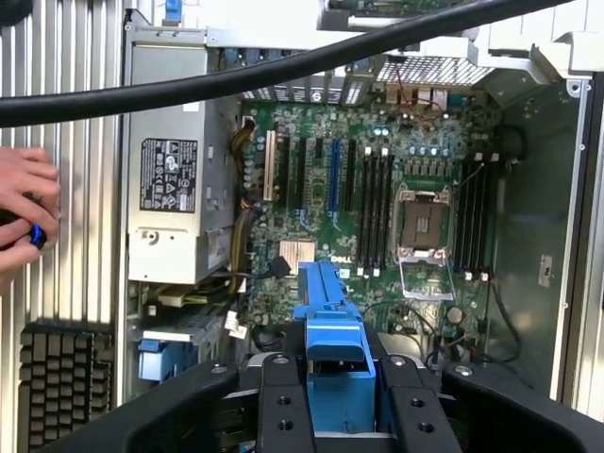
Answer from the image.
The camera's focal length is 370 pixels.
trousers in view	no
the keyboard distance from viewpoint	19.2 inches
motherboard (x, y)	(377, 189)
